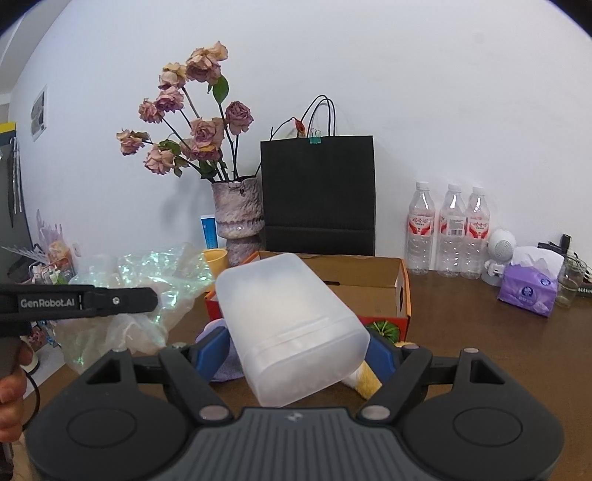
> How wide is the frosted plastic container, for grasping purposes?
5.4 centimetres.
> What is the depth value of the purple tissue pack?
41.9 centimetres.
> What depth does the camera see the frosted plastic container at?
11.4 centimetres.
> Depth reading at the black paper bag?
57.3 centimetres.
